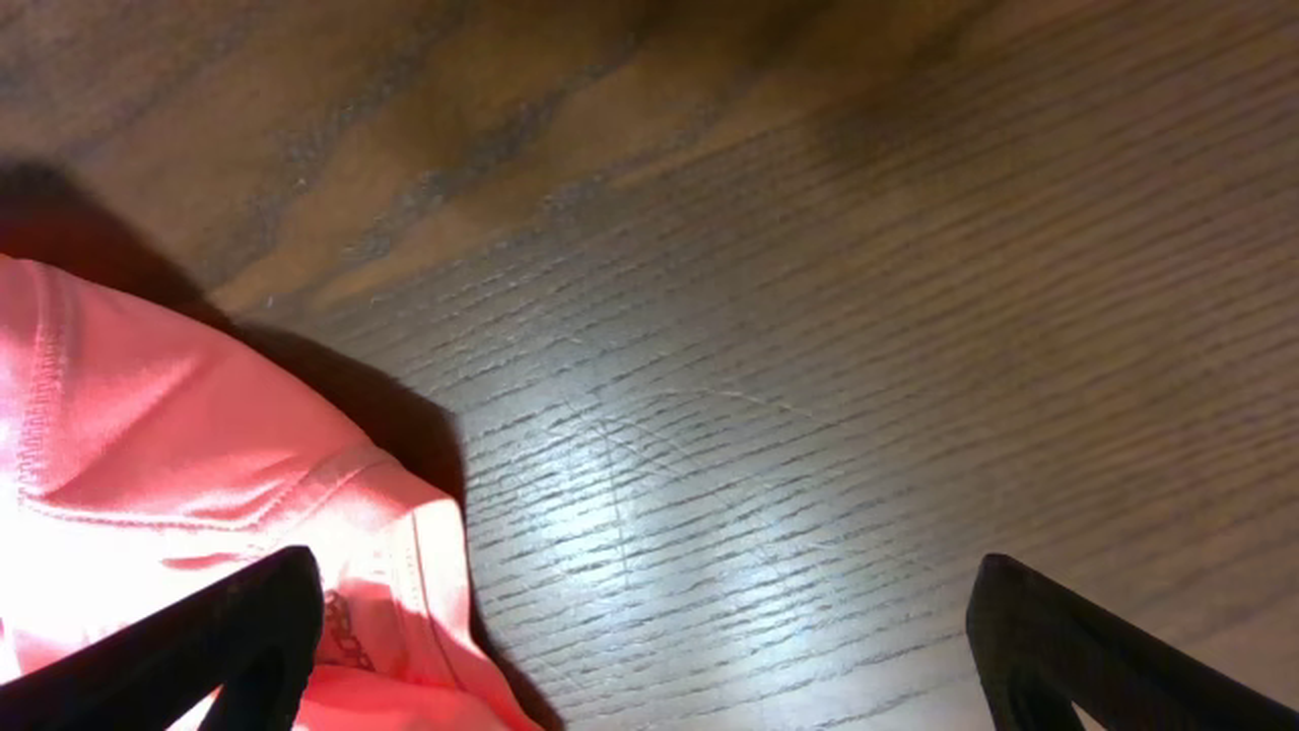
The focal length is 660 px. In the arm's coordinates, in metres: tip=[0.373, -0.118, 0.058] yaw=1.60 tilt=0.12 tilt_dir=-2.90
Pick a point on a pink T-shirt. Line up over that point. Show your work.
Pink T-shirt: pixel (187, 466)
Going straight down, the gripper lands at: (652, 419)
Error right in the picture ~ -0.097 m
Error up in the picture ~ 0.000 m
Picture right, in the arm's axes = (cos(yaw), sin(yaw)) = (cos(1.60), sin(1.60)) = (-0.029, 1.000)
Picture up, in the arm's axes = (-sin(yaw), cos(yaw)) = (-1.000, -0.029)
Move = error right * picture right + error up * picture up = -0.097 * (-0.029, 1.000) + 0.000 * (-1.000, -0.029) = (0.003, -0.097) m
Target = tip + move = (0.373, -0.118) + (0.003, -0.097) = (0.376, -0.215) m
Length of the move = sqrt(0.003**2 + (-0.097)**2) = 0.097 m
Lined up to begin with (within 0.02 m)? 0.097 >= 0.02, so no
